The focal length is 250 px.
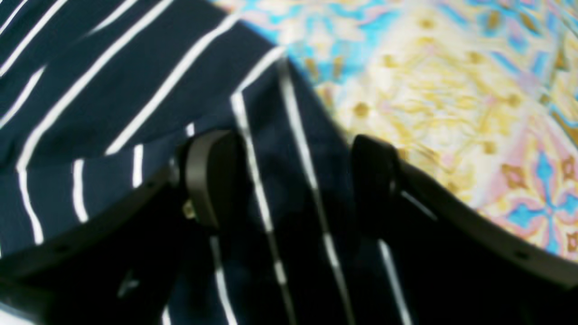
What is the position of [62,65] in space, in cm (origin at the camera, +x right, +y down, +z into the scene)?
(-10.8, -4.6, 11.6)

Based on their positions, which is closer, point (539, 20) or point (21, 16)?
point (21, 16)

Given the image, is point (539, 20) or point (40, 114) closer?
point (40, 114)

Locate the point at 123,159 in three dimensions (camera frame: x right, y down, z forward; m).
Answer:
(-0.079, -0.002, 0.116)

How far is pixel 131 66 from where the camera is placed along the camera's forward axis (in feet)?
0.395

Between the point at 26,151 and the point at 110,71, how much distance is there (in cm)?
5.1

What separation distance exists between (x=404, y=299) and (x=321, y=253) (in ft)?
0.159

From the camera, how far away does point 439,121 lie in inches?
5.51

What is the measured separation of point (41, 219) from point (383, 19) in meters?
0.200

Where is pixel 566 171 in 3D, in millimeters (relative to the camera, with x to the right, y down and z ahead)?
(169, 5, 148)

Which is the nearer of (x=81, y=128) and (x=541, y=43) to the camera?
(x=81, y=128)

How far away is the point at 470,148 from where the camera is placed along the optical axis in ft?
0.463

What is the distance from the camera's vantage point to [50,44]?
0.382 feet

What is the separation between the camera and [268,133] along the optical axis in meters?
0.125

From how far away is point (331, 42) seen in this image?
0.136 meters

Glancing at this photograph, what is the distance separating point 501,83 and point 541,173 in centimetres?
5.9

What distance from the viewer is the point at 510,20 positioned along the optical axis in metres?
0.153

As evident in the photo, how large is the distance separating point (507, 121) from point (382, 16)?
9.7 cm

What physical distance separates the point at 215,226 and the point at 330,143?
7.2 centimetres

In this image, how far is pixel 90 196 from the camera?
113mm

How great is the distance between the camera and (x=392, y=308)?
0.124 m
